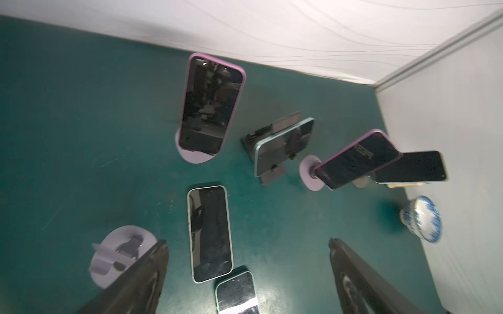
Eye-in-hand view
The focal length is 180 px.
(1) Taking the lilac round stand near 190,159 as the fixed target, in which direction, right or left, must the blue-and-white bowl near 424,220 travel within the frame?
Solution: left
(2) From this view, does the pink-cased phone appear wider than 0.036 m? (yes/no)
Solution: yes
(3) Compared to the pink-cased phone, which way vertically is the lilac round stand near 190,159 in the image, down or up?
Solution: down
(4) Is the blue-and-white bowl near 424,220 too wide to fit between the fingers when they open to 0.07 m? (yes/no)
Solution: yes
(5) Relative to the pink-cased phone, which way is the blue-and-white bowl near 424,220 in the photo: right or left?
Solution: right
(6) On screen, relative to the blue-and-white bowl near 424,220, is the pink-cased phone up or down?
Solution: up
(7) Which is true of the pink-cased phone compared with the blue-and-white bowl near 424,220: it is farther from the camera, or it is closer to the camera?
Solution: closer
